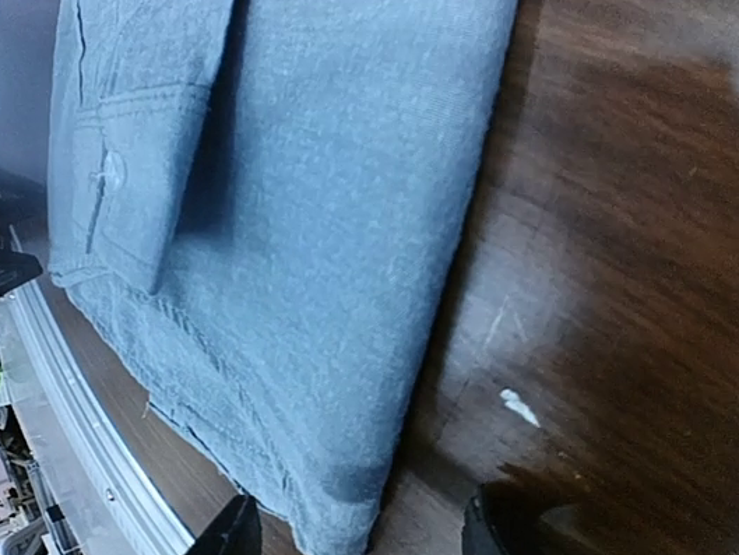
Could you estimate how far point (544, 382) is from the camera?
0.259 feet

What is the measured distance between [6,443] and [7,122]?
356.2cm

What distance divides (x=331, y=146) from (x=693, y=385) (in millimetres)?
81

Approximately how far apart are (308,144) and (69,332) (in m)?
0.270

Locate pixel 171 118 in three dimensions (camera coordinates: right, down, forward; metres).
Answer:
(-0.050, -0.040, 0.108)

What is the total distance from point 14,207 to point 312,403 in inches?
10.23

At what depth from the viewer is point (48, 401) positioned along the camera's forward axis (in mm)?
393

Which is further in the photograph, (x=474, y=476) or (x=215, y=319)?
(x=215, y=319)

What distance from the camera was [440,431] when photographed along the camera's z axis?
0.095 meters

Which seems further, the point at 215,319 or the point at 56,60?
the point at 56,60

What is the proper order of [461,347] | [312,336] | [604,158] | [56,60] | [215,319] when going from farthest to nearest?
[56,60] > [215,319] > [312,336] > [461,347] > [604,158]

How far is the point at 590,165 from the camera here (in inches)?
2.64

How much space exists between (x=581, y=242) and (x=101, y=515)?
45.0 centimetres

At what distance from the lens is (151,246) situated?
12.1cm

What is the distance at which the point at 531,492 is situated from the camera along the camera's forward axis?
0.084m

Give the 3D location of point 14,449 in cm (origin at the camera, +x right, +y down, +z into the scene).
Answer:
(-262.6, 130.0, 267.5)

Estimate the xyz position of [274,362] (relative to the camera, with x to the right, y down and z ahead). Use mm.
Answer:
(-25, 22, 122)

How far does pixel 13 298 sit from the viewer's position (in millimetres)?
425

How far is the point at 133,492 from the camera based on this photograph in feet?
0.829

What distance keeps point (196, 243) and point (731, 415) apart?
13.8 cm

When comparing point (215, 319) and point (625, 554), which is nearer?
point (625, 554)

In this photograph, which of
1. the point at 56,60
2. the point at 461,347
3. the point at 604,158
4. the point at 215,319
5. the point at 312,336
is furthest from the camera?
the point at 56,60

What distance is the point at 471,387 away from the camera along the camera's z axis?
0.291 feet
